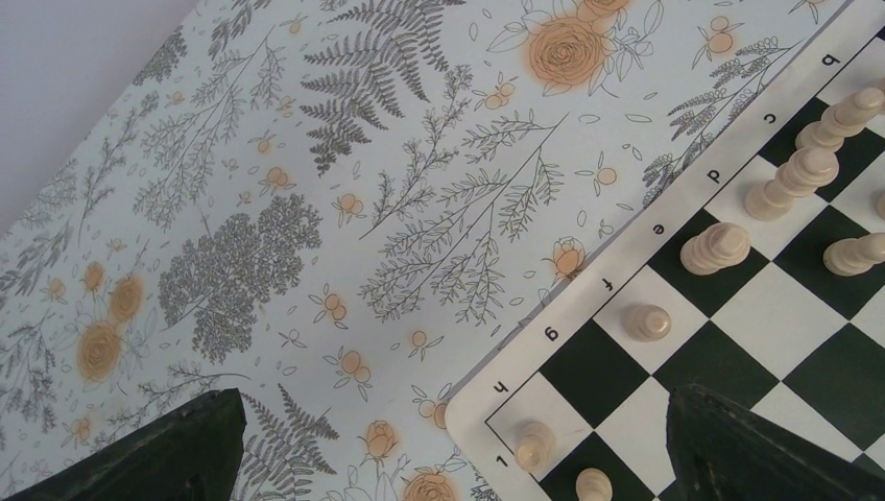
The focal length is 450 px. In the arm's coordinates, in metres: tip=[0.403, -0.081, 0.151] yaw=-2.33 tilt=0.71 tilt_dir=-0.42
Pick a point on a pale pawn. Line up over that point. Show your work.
Pale pawn: at (853, 255)
Where the gripper would land: (531, 376)
Error right in the image ~ 0.135 m
Error up in the image ~ 0.050 m
Image right, in the arm's axes = (cos(yaw), sin(yaw)) = (cos(-2.33), sin(-2.33)) = (-0.688, -0.725)
Image up, in the arm's axes = (-sin(yaw), cos(yaw)) = (0.725, -0.688)
Move = error right * image right + error up * image up = 0.135 * (-0.688, -0.725) + 0.050 * (0.725, -0.688) = (-0.057, -0.132) m
Goal = tip + move = (0.403, -0.081) + (-0.057, -0.132) = (0.346, -0.213) m
Distance to move = sqrt((-0.057)**2 + (-0.132)**2) = 0.144 m
Already lined up (within 0.02 m)? 0.144 >= 0.02, so no
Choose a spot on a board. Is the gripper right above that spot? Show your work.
Board: at (775, 338)
Where the gripper would land: (531, 376)
Error right in the image ~ 0.109 m
Error up in the image ~ 0.016 m
Image right, in the arm's axes = (cos(yaw), sin(yaw)) = (cos(-2.33), sin(-2.33)) = (-0.688, -0.725)
Image up, in the arm's axes = (-sin(yaw), cos(yaw)) = (0.725, -0.688)
Move = error right * image right + error up * image up = 0.109 * (-0.688, -0.725) + 0.016 * (0.725, -0.688) = (-0.063, -0.090) m
Goal = tip + move = (0.403, -0.081) + (-0.063, -0.090) = (0.340, -0.171) m
Distance to move = sqrt((-0.063)**2 + (-0.090)**2) = 0.110 m
Lined up (within 0.02 m)? 0.110 >= 0.02, so no
